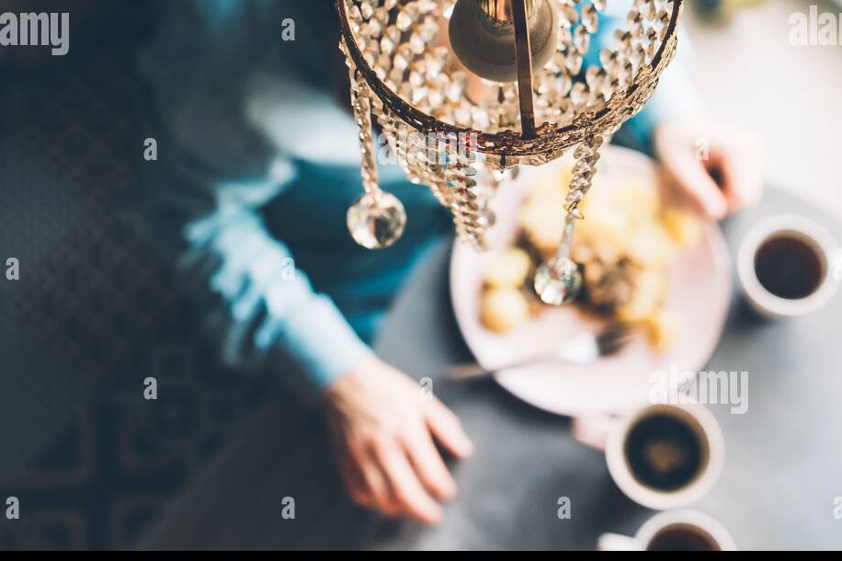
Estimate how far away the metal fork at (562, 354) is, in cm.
123.0
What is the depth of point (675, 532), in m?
1.10
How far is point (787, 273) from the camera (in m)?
1.19
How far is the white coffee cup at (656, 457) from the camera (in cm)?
111.7
